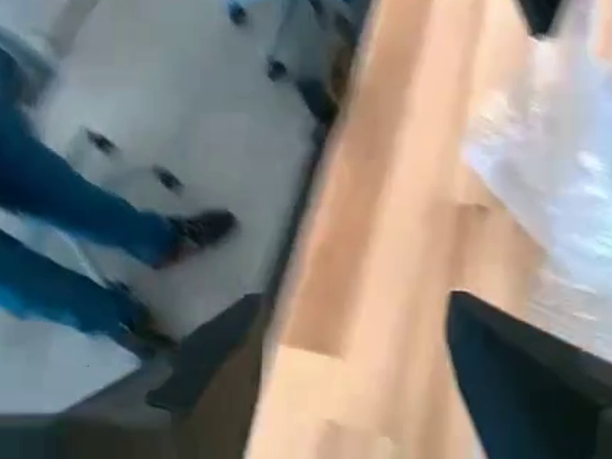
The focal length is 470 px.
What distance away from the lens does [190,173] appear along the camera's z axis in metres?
1.551

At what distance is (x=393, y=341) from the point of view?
0.288 metres

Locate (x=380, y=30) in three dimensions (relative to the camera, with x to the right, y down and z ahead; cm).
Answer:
(6.6, -17.5, 41.2)

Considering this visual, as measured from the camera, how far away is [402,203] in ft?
1.080

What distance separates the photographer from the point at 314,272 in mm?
329

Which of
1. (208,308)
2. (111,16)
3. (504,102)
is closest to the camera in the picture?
(504,102)

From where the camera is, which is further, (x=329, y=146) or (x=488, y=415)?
(x=329, y=146)

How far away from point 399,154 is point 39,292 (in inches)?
38.71

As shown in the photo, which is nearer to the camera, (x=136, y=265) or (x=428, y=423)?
(x=428, y=423)

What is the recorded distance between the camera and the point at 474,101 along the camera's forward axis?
1.140 ft

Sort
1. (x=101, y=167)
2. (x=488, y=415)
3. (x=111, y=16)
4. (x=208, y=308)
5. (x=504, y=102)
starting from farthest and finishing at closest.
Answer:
(x=111, y=16) > (x=101, y=167) > (x=208, y=308) > (x=504, y=102) > (x=488, y=415)

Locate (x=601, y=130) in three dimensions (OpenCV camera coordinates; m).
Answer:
(0.196, -0.066, 0.304)

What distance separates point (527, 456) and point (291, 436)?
0.767 ft

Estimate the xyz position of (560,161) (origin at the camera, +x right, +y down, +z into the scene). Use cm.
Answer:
(16.8, -4.5, 30.3)

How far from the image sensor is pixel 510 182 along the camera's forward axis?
30.9 centimetres

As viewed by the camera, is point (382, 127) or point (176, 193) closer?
point (382, 127)

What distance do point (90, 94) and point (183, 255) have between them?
95.7 centimetres

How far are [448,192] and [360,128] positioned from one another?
0.092 m

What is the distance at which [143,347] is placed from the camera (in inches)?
50.28

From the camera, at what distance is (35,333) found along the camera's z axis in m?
1.450

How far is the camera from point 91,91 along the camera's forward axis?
192.1cm

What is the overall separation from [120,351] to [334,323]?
3.861 feet

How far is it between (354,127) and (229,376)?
322 mm
